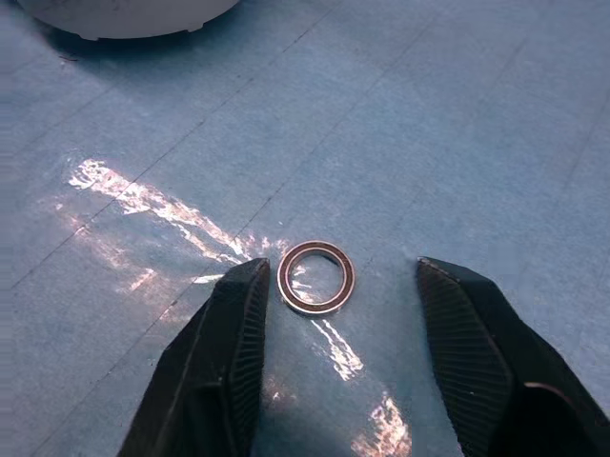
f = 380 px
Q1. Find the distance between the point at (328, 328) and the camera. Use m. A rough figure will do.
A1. 0.10 metres

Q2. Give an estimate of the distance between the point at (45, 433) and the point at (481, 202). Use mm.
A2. 134 millimetres

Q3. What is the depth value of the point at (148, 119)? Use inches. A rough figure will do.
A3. 5 inches

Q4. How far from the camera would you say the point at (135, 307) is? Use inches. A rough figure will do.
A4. 4 inches

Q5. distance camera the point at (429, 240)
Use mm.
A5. 114 millimetres

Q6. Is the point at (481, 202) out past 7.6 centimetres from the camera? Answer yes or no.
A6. yes

